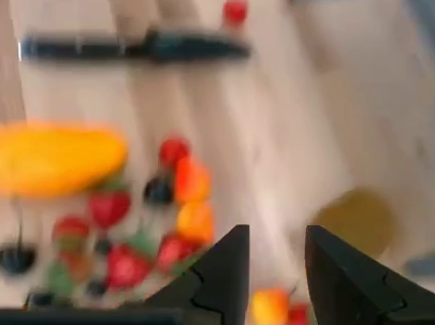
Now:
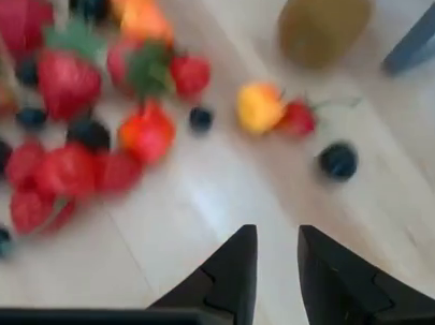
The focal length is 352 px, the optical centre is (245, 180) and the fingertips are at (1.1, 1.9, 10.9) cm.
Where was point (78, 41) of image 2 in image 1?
[140, 242]
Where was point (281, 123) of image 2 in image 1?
[289, 321]
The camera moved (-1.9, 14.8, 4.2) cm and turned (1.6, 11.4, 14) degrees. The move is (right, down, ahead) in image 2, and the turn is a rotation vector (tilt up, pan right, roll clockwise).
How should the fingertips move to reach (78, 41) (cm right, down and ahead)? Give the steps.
In image 1: (140, 242)
Lens distortion: small
With the camera's turn undone = (140, 242) rotated by (-1.6, -11.4, -14) degrees = (79, 292)
Shift in y = 292 − 41 = 251 px
Pixels from centre = 292 − 180 = 112 px
Depth = (focal length × move down − pixels from centre × move ahead) / shift = (352 × 14.8 − 112 × 4.2) / 251 = (5209.6 − 470.4) / 251 = 4739.2 / 251 = 18.9 cm
Right of the camera = (x − centre x) × depth / focal length = (78 − 245) × 18.9 / 352 = -9.0 cm
Down from the camera = (y − centre y) × depth / focal length = (41 − 180) × 18.9 / 352 = -7.5 cm
Offset = (right, down, depth) − fingertips = (-9.0, -7.5, 18.9) − (1.1, 1.9, 10.9) = (-10.1, -9.4, 8.0) cm
Between the fingers? no
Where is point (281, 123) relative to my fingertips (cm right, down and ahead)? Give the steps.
In image 1: (289, 321)
Lens distortion: small
With the camera's turn undone = (289, 321) rotated by (-1.6, -11.4, -14) degrees = (253, 324)
Shift in y = 324 − 123 = 201 px
Pixels from centre = 324 − 180 = 144 px
Depth = (focal length × move down − pixels from centre × move ahead) / shift = (352 × 14.8 − 144 × 4.2) / 201 = (5209.6 − 604.8) / 201 = 4604.8 / 201 = 22.9 cm
Right of the camera = (x − centre x) × depth / focal length = (281 − 245) × 22.9 / 352 = 2.3 cm
Down from the camera = (y − centre y) × depth / focal length = (123 − 180) × 22.9 / 352 = -3.7 cm
Offset = (right, down, depth) − fingertips = (2.3, -3.7, 22.9) − (1.1, 1.9, 10.9) = (1.2, -5.6, 12.0) cm
Between the fingers? no
